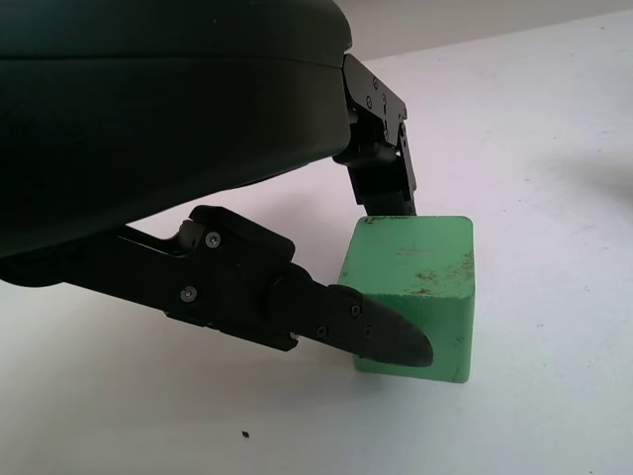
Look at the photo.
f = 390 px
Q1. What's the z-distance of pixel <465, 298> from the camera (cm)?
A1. I'd say 13 cm.

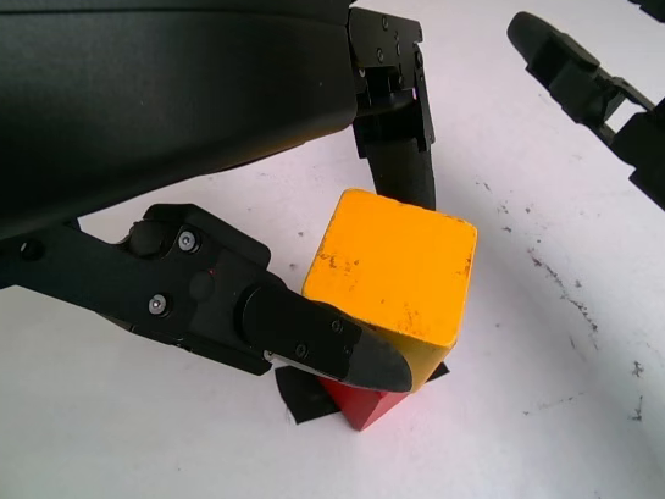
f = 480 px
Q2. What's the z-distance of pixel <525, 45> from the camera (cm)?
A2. I'd say 22 cm.

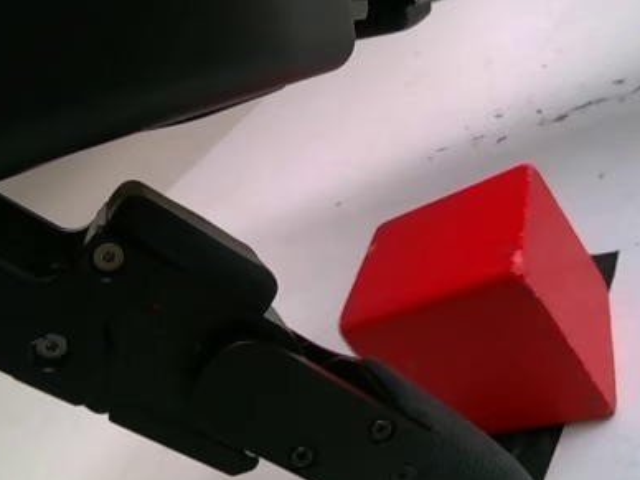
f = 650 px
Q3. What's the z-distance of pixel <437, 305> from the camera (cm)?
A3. I'd say 15 cm.

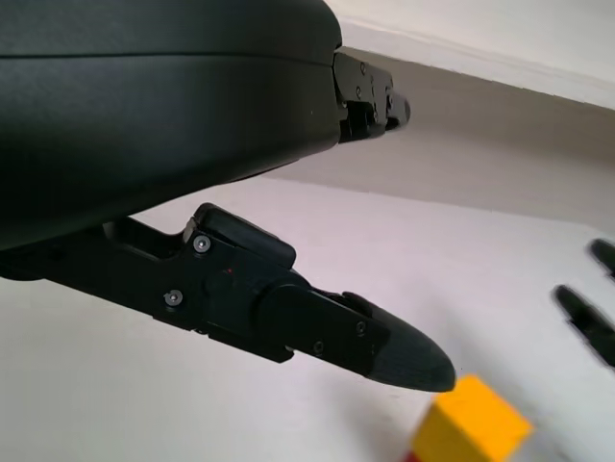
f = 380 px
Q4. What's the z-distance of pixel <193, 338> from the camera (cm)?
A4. I'd say 34 cm.

